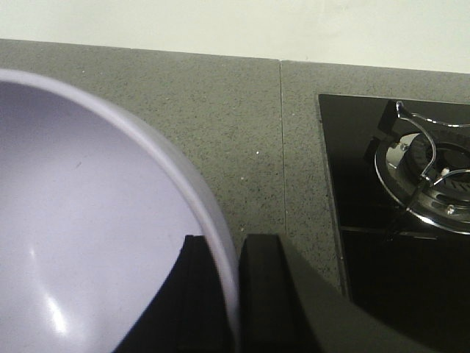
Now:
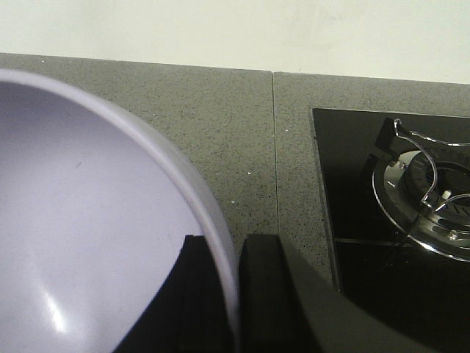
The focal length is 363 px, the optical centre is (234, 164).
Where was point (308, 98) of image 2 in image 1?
[314, 85]
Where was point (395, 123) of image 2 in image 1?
[397, 105]
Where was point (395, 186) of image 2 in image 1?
[396, 167]
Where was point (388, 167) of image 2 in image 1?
[390, 148]
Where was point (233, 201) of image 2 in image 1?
[242, 177]
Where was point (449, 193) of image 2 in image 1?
[447, 170]
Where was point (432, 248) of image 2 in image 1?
[431, 222]
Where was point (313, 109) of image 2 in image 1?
[319, 95]
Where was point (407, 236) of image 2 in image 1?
[406, 209]
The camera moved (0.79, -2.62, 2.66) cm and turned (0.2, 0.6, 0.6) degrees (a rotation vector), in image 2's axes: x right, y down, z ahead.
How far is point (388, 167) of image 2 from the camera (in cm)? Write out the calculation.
Same point in image 1: (390, 148)
Lens distortion: small
With the camera's turn undone = (390, 148) rotated by (-0.2, -0.6, -0.6) degrees = (385, 148)
Parallax in y = 148 − 167 = -19 px
Pixels from centre = 148 − 164 = -16 px
Depth = (focal length × move down − pixels from centre × move ahead) ÷ parallax = (363 × (-2.62) − (-16) × 2.66) ÷ (-19) = (-951.06 − (-42.56)) ÷ (-19) = -908.5 ÷ (-19) = 47.8 cm
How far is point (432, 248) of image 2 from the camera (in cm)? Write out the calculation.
Same point in image 1: (431, 222)
Lens distortion: small
With the camera's turn undone = (431, 222) rotated by (-0.2, -0.6, -0.6) degrees = (427, 221)
Parallax in y = 221 − 248 = -27 px
Pixels from centre = 221 − 164 = 57 px
Depth = (focal length × move down − pixels from centre × move ahead) ÷ parallax = (363 × (-2.62) − 57 × 2.66) ÷ (-27) = (-951.06 − 151.62) ÷ (-27) = -1102.68 ÷ (-27) = 40.8 cm
